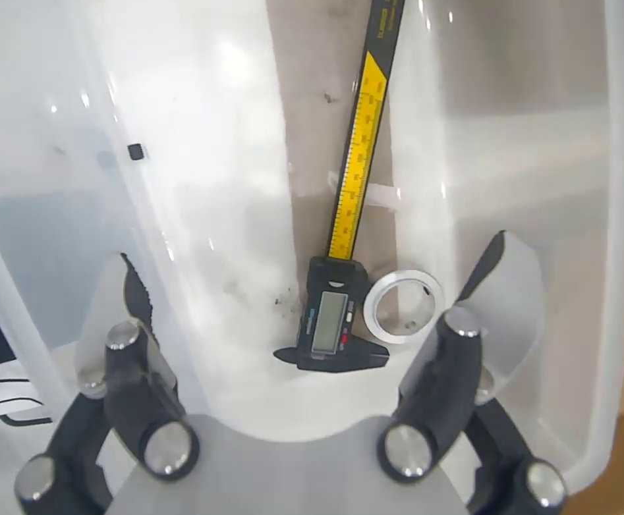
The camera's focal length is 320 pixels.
Which is the far one, pixel (417, 75) or pixel (488, 97)? Pixel (417, 75)
What's the as-the-crow-flies distance from pixel (74, 85) to the black digital caliper @ (360, 118) (inches)? 5.9 inches
Is pixel (260, 376) nearer to the point the photo was taken from than the black digital caliper @ (360, 118)? No
In this picture, how far from the camera is pixel (381, 45) (inches)? 5.9 inches
Depth estimate for pixel (44, 173), please. Give it in inches. 6.3 inches
